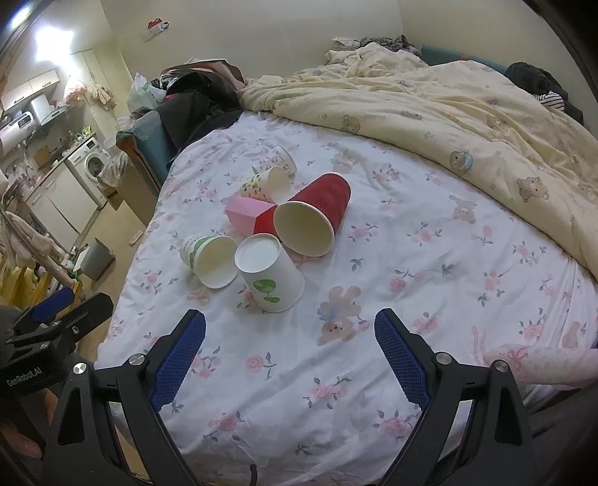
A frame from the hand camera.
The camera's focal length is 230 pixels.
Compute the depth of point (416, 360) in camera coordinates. Around 2.7 inches.
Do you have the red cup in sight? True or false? True.
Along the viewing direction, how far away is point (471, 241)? Around 9.9 inches.
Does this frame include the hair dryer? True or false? False.
